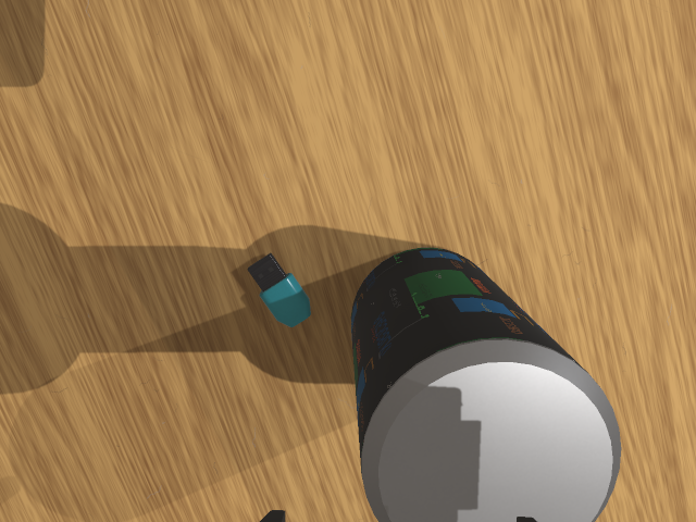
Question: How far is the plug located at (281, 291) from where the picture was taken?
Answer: approx. 24.8 cm

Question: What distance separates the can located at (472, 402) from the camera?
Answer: approx. 13.9 cm

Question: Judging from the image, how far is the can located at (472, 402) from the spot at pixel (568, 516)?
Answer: approx. 4.0 cm

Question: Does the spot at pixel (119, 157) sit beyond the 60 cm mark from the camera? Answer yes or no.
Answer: no

